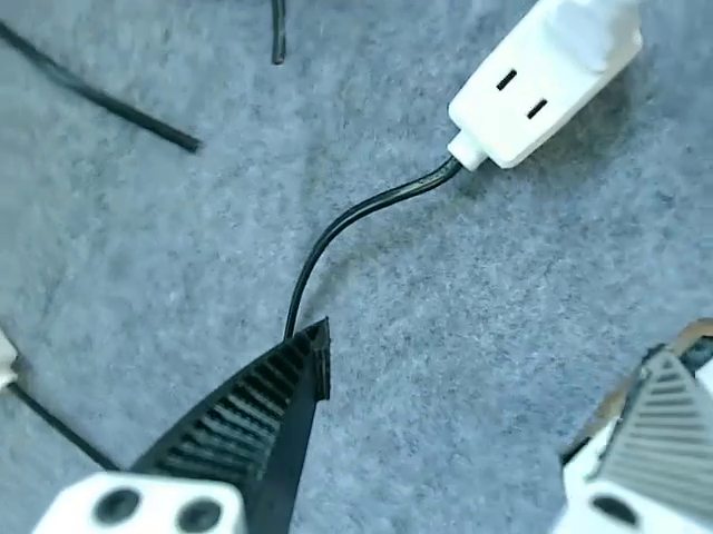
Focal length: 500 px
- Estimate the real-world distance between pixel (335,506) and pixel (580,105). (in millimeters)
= 187
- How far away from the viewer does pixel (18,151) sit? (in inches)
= 9.1
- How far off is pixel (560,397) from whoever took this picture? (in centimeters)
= 18.1
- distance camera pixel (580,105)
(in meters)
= 0.143
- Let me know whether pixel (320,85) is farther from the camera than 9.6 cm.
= Yes
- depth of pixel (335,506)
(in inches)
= 8.8
